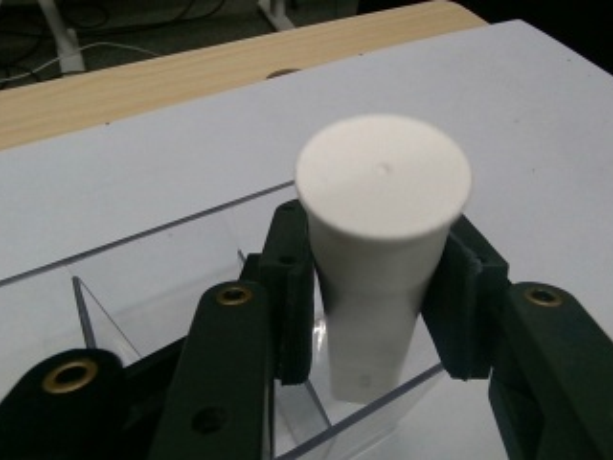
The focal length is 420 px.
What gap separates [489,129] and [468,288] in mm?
254

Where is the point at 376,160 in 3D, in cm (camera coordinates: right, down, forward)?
(1.3, -1.3, 7.5)

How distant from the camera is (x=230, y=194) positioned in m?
0.247

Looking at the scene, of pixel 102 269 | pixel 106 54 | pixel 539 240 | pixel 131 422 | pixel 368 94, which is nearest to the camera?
pixel 131 422

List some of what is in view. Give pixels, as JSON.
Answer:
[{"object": "clear box", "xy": [163, 299]}, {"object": "cup", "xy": [382, 250]}]

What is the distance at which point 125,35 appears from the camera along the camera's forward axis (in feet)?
4.938

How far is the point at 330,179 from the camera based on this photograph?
7.4 cm

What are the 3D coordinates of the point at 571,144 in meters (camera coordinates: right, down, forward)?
(0.194, -0.062, 0.290)

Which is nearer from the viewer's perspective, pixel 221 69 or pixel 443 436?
pixel 443 436

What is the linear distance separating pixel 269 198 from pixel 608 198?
0.848 feet

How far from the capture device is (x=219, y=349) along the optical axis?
0.062 m

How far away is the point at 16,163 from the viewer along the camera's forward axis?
257mm

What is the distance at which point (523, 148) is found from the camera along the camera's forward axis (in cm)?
28.4

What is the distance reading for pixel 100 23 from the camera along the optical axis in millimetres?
1541

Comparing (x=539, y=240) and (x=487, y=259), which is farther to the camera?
(x=539, y=240)

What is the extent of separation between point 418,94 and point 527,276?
0.535 feet

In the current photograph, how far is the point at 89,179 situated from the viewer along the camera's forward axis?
251 mm

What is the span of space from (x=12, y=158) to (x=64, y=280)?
0.205 m
